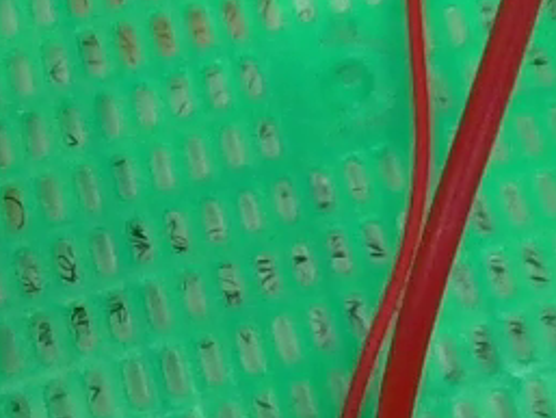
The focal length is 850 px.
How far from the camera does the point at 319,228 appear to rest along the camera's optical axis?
5.99 inches

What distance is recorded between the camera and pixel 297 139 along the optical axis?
0.155 m

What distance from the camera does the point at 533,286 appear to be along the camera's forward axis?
150 millimetres

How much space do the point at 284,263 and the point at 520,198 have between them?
0.147ft

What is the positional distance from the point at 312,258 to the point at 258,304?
12mm

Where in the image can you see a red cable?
(487, 100)

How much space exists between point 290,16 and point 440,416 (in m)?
0.078

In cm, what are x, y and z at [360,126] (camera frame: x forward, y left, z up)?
(15.5, -1.5, 1.5)

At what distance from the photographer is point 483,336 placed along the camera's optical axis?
149 millimetres

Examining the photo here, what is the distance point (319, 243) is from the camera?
15.2 centimetres

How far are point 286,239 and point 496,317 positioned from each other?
1.58 inches

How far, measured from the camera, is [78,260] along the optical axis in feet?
0.498

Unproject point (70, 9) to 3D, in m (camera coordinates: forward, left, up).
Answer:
(0.159, 0.038, 0.036)

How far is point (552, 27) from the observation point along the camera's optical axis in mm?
157

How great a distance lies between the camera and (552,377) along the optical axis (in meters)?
0.147
